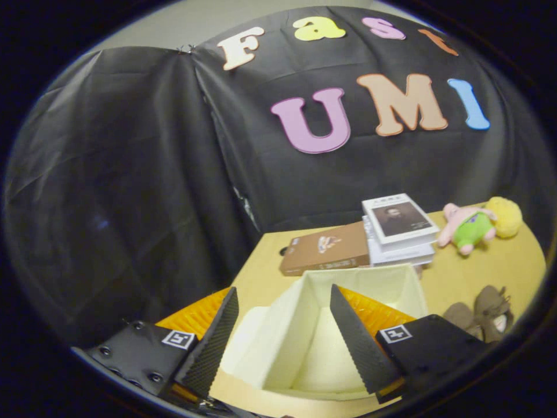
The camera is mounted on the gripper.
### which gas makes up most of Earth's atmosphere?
Nitrogen

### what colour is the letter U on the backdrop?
The U is light purple.

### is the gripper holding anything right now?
No, the jaws are open with nothing gripped between them.

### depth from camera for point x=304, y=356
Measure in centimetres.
Depth: 24.9 centimeters.

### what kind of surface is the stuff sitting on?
It's all on a light wood-coloured tabletop.

